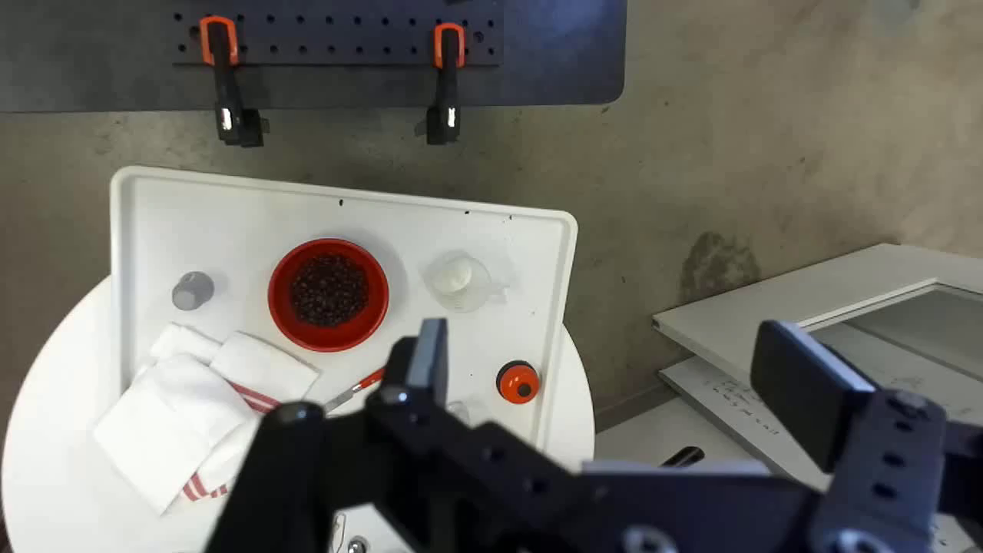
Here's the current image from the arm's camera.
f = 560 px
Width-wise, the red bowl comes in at 0.167 meters.
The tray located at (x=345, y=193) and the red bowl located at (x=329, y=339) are 0.216 meters apart.
